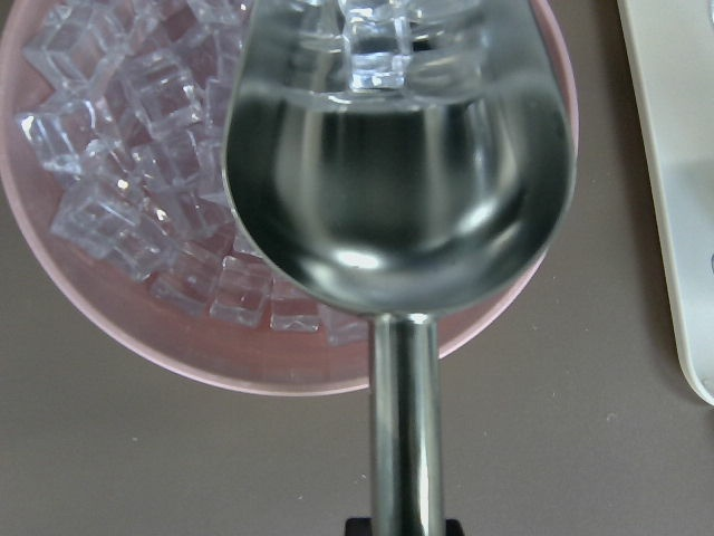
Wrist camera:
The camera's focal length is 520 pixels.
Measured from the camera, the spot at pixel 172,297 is 22 cm away.
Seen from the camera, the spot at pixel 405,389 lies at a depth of 11 cm.
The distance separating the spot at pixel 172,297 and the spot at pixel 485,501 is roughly 19 cm.
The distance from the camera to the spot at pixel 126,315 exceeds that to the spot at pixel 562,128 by 4 cm.
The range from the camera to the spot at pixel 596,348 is 28 cm.
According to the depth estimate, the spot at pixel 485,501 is 26 cm from the camera.
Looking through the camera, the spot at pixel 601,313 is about 28 cm away.
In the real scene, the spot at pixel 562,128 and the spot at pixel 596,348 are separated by 17 cm, point to point.
